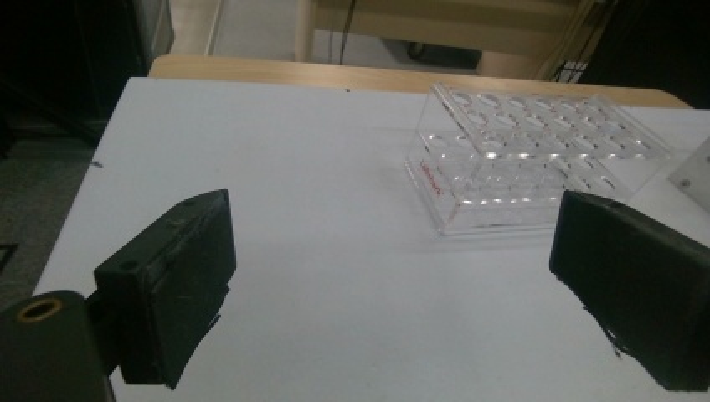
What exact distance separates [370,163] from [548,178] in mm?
130

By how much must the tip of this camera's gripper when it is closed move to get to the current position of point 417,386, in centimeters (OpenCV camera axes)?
(2.1, 8.7, 6.3)

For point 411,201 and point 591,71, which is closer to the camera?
point 411,201

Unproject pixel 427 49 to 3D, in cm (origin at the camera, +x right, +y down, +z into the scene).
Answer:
(49.7, -102.9, 245.8)

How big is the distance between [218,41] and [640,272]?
2.284 metres

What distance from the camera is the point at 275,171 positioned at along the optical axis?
27.0 cm

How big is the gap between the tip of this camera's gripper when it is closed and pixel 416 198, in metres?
0.169

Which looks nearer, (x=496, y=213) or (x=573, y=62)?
(x=496, y=213)

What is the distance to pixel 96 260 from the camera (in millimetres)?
191

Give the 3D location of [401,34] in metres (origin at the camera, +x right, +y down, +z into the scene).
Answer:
(0.198, -0.712, 1.547)

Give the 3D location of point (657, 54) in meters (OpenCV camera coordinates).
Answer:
(0.974, -0.472, 1.161)

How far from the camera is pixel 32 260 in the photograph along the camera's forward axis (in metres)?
0.951

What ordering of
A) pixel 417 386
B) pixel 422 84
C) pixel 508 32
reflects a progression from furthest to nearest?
pixel 508 32 → pixel 422 84 → pixel 417 386

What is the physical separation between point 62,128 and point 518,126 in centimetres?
142.7

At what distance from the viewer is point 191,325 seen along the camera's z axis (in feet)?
0.241

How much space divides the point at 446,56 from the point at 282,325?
8.522ft

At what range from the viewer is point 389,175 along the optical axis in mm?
291

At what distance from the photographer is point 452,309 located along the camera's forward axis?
0.690ft

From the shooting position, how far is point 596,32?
1637mm

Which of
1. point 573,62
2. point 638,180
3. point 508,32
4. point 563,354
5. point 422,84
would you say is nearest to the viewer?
point 563,354

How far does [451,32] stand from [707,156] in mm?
1439

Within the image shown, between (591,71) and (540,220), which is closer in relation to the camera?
(540,220)

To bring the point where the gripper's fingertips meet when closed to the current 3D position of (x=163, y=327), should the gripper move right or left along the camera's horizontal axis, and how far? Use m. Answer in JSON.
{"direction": "left", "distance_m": 0.044}

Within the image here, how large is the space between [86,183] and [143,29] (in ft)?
3.956

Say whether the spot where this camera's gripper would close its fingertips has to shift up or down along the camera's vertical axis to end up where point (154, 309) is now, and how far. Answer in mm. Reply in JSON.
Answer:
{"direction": "down", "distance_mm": 17}

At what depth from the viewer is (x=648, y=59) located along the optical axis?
3.897ft

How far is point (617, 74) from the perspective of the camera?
1.295 m
